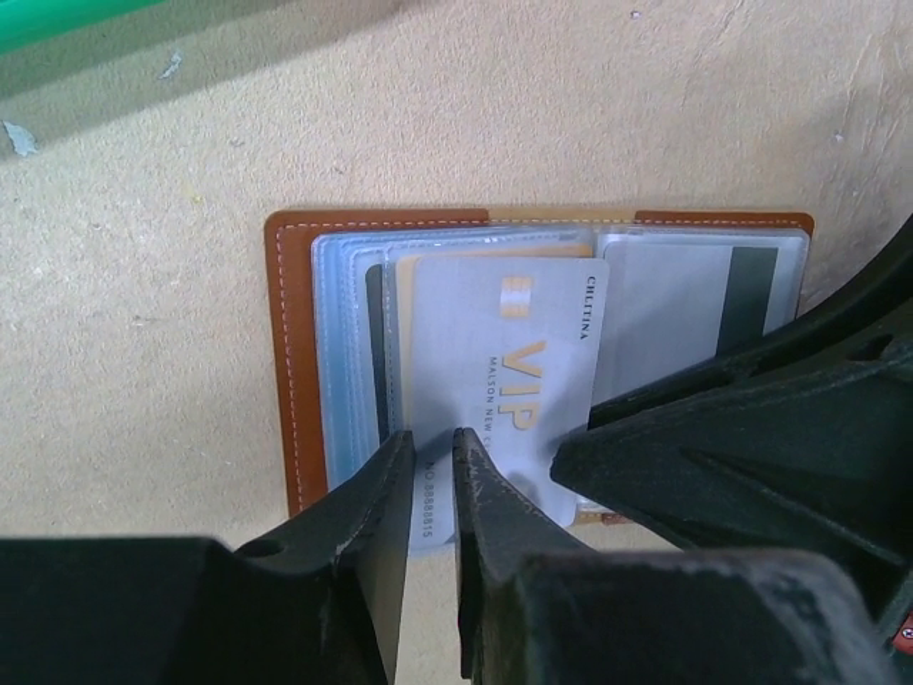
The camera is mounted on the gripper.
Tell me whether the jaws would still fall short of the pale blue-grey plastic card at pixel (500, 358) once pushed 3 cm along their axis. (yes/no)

No.

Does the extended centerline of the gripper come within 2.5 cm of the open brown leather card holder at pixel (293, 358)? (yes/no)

No.

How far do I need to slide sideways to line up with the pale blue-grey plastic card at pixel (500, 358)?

Just about 1.8 cm right.

